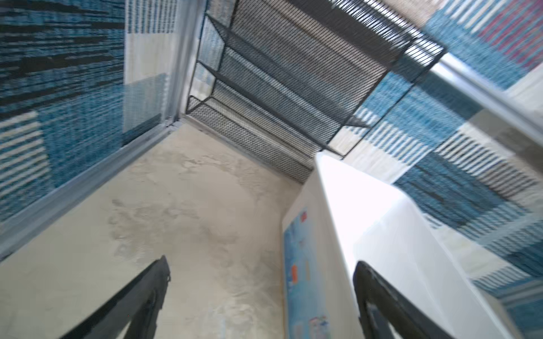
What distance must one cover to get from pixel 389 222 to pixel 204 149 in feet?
1.431

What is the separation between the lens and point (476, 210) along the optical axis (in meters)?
0.524

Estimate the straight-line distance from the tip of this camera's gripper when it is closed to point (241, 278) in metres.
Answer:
0.245

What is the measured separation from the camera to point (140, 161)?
1.222 ft

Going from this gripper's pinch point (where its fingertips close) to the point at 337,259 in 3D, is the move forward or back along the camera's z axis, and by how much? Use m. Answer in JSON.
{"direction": "forward", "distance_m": 0.117}

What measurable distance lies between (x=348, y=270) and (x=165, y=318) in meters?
0.225

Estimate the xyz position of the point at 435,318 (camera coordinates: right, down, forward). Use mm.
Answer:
(254, 211, 276)

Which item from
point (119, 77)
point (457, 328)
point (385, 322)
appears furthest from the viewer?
point (119, 77)

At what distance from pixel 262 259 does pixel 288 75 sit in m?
0.378

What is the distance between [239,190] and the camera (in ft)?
1.427

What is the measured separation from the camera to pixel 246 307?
0.922 ft

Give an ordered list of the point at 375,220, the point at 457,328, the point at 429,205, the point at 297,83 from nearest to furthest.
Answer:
1. the point at 457,328
2. the point at 375,220
3. the point at 297,83
4. the point at 429,205

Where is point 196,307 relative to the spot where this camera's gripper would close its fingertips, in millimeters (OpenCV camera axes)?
(-85, 131, 162)

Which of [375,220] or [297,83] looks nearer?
[375,220]

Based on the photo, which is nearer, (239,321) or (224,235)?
(239,321)

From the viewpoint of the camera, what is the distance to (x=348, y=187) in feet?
1.235

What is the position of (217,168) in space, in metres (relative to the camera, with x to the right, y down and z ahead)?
(-0.103, 0.011, 0.452)

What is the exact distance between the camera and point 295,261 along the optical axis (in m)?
0.309

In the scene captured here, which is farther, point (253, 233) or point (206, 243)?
point (253, 233)

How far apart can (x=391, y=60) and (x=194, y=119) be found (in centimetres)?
47.4

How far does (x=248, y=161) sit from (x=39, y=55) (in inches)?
15.46

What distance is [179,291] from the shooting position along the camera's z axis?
259 mm

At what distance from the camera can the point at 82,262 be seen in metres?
0.237

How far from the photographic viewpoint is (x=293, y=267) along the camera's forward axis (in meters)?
0.308

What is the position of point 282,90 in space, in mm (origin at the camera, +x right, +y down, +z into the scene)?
(54, -166, 463)

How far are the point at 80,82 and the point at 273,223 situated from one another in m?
0.396

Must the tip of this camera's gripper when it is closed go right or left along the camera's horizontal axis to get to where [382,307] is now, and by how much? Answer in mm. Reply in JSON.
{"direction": "right", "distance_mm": 48}
